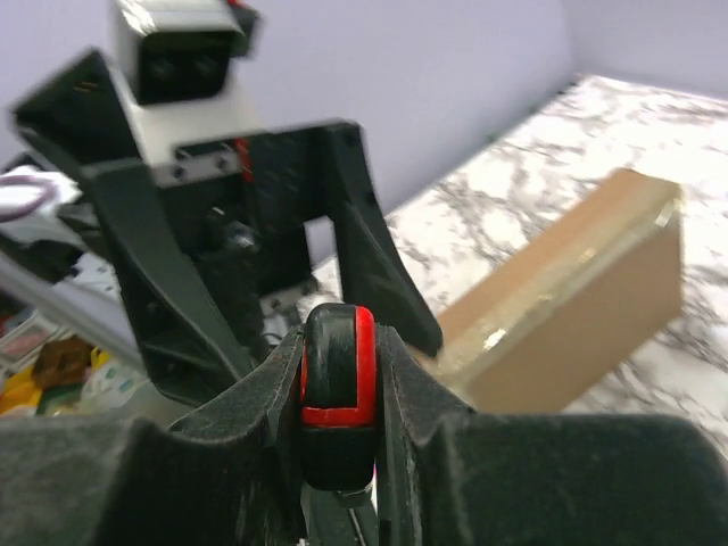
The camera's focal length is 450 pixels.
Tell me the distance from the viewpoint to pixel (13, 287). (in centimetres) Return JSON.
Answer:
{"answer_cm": 71.4}
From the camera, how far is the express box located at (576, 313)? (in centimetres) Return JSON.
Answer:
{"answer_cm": 38.2}
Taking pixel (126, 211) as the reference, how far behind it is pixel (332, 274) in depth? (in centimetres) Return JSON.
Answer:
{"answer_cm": 66.4}
